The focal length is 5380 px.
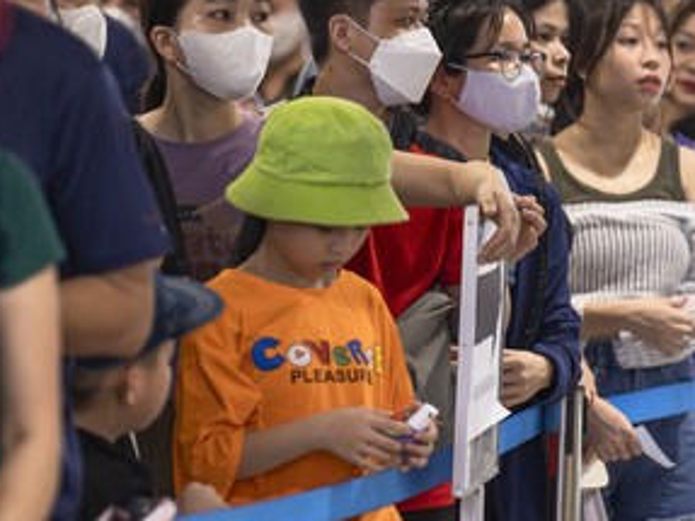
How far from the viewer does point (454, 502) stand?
32.8ft

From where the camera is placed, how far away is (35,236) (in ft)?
19.7

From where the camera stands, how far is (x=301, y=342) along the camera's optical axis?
8827 millimetres

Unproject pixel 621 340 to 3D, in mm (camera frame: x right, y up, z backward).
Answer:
(568, -166, -11179)

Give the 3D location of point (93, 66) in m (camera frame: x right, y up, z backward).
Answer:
(-0.30, 0.23, -6.45)

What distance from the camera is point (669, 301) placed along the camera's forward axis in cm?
1089

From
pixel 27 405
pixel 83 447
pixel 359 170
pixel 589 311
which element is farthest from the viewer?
pixel 589 311

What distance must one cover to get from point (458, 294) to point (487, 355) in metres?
0.67

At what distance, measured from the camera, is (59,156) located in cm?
636

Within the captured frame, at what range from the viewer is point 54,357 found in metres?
6.06

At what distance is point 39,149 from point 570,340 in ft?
13.1

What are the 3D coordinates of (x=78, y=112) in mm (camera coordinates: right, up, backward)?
(-318, 175, -6364)

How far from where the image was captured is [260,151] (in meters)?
8.96

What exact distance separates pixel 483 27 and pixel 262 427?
168cm

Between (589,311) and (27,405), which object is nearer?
(27,405)

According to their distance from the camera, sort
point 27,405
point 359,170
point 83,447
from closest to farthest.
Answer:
point 27,405
point 83,447
point 359,170

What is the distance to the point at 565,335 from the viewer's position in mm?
10251

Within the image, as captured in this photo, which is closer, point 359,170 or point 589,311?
point 359,170

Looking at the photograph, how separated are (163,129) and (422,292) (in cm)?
65

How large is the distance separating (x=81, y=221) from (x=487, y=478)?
3157 millimetres

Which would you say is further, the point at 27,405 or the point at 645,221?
the point at 645,221

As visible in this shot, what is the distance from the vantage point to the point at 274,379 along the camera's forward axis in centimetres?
879

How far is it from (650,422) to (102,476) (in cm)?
388
